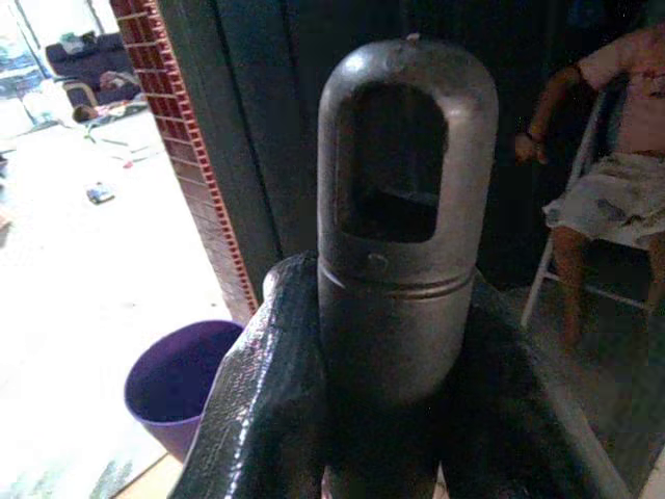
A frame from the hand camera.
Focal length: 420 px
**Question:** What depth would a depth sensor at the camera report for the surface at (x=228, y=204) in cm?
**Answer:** 97.3

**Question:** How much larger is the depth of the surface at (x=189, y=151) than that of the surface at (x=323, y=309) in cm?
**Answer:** 84.3

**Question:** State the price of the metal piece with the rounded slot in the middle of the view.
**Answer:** I can't tell its price from the photo.

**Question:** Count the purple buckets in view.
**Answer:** There is one purple bucket.

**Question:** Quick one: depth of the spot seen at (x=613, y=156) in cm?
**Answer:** 108.2

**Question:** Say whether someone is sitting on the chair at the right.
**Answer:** Yes, someone is sitting on the chair at the right.

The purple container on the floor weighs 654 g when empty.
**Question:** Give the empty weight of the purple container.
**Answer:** 654 g

